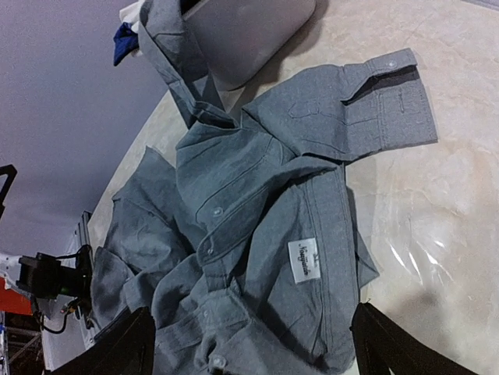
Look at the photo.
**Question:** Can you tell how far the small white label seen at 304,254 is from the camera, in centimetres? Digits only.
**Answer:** 19.8

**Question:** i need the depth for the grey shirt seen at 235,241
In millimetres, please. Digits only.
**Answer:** 200

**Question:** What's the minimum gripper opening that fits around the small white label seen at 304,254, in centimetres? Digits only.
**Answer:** 2.1

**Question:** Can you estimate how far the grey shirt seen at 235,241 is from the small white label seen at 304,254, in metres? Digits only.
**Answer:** 0.054

